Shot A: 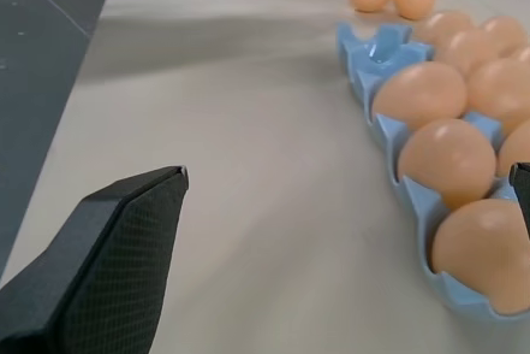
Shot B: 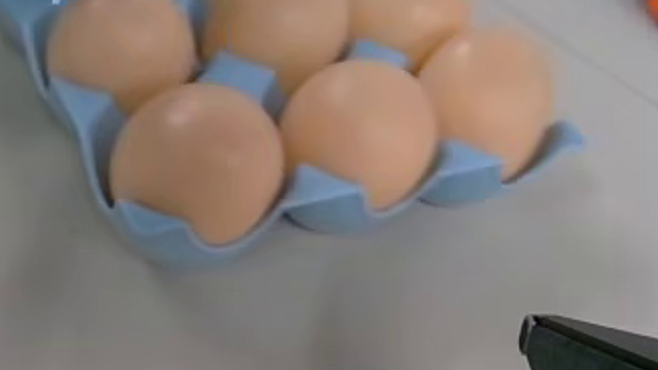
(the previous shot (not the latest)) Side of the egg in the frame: right.
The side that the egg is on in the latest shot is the left.
